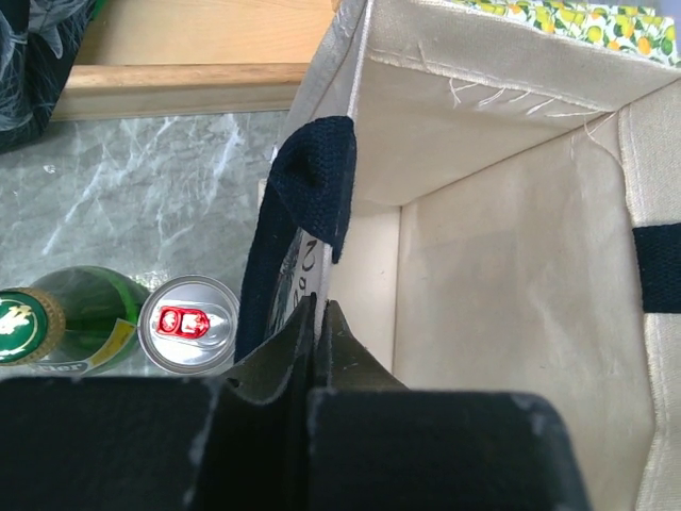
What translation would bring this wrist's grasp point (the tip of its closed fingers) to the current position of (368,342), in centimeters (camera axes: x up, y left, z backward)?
(-5.8, -3.3, -22.7)

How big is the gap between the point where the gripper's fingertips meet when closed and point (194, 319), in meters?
0.095

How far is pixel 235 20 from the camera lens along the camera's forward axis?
1.229ft

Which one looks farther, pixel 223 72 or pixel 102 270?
pixel 223 72

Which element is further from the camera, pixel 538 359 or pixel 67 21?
pixel 67 21

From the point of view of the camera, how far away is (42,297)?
152mm

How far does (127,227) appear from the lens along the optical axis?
331mm

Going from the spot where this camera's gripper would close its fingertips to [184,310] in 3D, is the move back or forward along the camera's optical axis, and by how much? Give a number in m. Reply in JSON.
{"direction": "forward", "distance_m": 0.064}

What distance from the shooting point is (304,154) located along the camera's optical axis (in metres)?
0.133

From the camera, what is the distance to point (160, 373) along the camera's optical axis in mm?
326

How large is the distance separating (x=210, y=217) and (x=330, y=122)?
0.813ft

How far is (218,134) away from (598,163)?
289 millimetres

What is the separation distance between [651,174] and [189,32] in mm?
360

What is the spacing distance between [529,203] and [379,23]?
0.481 ft

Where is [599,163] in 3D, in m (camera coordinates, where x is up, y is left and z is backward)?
(0.048, -0.133, -0.210)

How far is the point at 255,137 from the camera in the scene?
37.4cm

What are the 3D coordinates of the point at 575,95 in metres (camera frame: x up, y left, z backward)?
(0.079, -0.114, -0.199)

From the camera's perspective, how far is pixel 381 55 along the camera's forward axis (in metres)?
0.178

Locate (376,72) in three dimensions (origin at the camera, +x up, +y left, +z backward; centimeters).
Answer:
(8.4, -1.7, -18.9)

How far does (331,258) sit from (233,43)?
326 mm

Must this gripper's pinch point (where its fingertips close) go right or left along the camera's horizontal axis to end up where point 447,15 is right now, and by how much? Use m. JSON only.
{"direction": "right", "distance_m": 0.047}

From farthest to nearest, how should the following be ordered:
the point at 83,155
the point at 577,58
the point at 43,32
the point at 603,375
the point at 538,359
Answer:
1. the point at 83,155
2. the point at 43,32
3. the point at 538,359
4. the point at 603,375
5. the point at 577,58

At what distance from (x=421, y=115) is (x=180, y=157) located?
0.217 metres

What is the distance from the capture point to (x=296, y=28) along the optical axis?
39.3 cm

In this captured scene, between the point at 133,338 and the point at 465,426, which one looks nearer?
the point at 465,426

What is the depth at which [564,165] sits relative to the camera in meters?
0.230

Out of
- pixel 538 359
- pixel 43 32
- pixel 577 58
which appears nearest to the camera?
pixel 577 58
